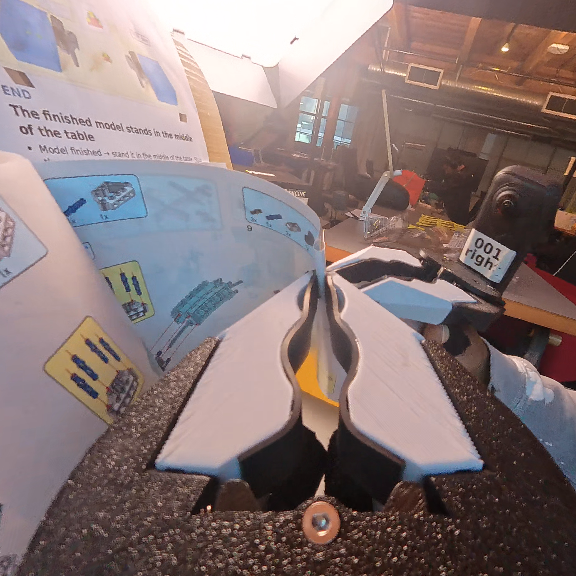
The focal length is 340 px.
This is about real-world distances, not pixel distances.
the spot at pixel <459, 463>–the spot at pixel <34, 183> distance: 16 centimetres.
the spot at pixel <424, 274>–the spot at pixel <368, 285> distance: 10 centimetres.
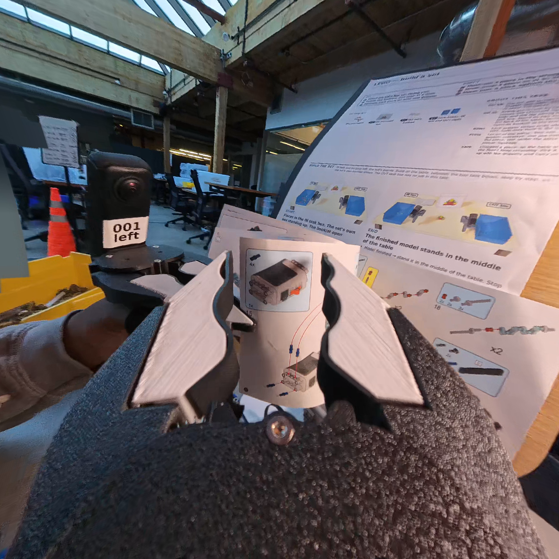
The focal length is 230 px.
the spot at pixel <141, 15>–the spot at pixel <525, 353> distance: 625 centimetres.
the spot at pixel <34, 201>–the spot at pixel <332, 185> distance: 349 centimetres.
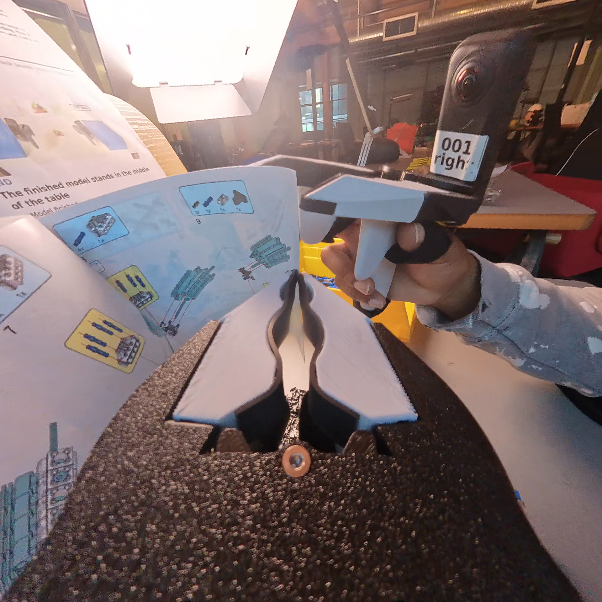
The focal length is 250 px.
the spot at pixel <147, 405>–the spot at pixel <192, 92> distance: 61 centimetres.
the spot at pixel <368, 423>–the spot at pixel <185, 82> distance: 64 centimetres.
